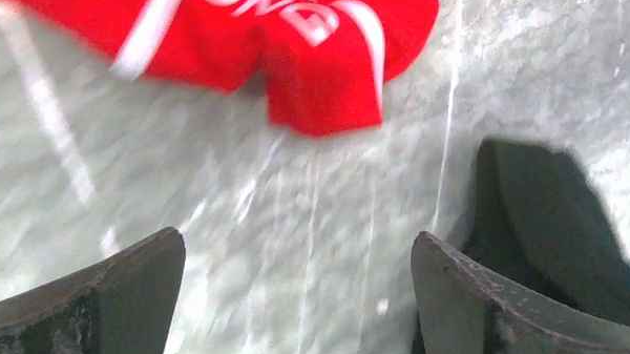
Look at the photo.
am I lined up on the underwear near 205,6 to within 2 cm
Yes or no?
no

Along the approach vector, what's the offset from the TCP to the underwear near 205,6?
The underwear near 205,6: 9.3 cm.

